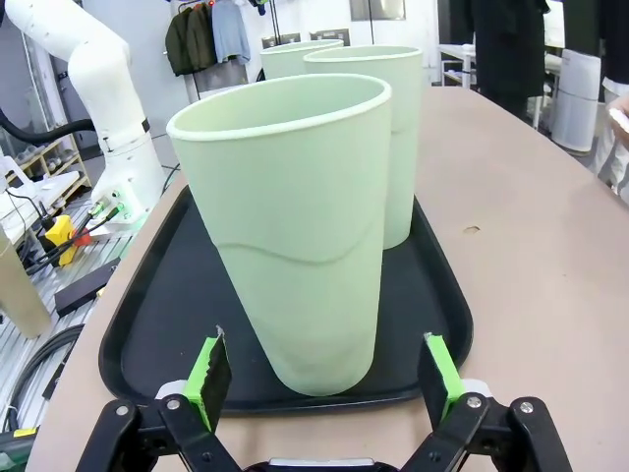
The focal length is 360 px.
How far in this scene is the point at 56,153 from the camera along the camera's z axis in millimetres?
2611

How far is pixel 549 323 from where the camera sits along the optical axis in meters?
0.214

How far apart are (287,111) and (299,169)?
79 mm

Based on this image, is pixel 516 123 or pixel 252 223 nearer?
pixel 252 223

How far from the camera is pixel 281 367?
0.186 m

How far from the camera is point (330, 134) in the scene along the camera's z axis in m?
0.099

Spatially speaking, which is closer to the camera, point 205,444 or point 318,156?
point 205,444

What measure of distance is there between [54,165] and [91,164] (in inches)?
47.83

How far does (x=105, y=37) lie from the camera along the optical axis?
495 millimetres

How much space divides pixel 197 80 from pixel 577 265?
4315 millimetres

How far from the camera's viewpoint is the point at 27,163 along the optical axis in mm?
2105

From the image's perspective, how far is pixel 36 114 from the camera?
2.456 meters

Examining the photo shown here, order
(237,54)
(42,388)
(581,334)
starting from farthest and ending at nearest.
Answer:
(237,54) > (42,388) > (581,334)

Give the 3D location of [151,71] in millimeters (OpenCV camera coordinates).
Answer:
(-1884, -2026, 3458)

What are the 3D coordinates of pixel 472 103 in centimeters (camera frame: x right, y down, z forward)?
(32.1, -29.5, 64.4)

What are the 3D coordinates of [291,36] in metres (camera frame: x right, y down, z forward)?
(-0.267, -2.304, 3.435)

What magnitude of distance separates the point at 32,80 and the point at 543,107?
15.629 feet

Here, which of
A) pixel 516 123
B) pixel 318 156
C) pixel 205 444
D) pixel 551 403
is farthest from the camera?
pixel 516 123

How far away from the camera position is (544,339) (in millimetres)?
204

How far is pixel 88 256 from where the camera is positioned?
0.616 meters

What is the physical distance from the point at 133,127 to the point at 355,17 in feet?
11.828

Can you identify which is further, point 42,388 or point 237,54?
point 237,54

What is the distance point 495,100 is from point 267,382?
218.9cm
